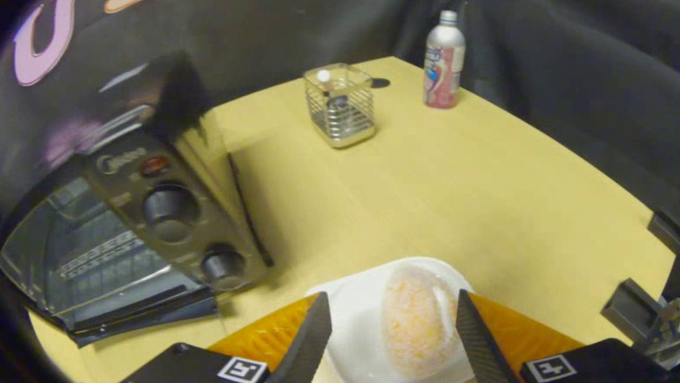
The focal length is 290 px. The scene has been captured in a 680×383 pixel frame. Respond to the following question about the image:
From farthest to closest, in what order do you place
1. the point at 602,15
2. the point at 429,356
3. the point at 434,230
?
the point at 602,15
the point at 434,230
the point at 429,356

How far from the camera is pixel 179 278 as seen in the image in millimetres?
219

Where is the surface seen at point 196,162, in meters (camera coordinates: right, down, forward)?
(-0.091, -0.020, 0.162)

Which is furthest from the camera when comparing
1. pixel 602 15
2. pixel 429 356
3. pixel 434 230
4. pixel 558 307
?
pixel 602 15

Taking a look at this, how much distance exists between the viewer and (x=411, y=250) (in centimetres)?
26.3

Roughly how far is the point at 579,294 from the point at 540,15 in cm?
76.7

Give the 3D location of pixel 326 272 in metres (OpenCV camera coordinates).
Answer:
(-0.015, 0.085, 0.257)

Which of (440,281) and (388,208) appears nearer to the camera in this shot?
(440,281)

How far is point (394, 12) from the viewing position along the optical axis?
601 millimetres

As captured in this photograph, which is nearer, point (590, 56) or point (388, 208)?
point (388, 208)

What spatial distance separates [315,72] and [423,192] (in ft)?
0.80

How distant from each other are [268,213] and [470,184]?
0.795ft

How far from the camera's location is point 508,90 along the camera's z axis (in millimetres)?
698

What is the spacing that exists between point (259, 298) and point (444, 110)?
43.7 centimetres

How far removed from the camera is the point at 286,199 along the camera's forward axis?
13.17 inches

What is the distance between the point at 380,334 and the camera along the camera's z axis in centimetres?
20.0

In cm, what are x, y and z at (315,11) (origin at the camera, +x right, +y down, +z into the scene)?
(-8.1, -45.8, 52.2)

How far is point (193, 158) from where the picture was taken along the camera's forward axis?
0.522 feet

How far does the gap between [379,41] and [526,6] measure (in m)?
0.43

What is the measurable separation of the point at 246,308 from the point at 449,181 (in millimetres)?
277

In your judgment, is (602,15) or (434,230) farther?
(602,15)

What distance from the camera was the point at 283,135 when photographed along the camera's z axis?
0.44m

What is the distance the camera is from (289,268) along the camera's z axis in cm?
26.4
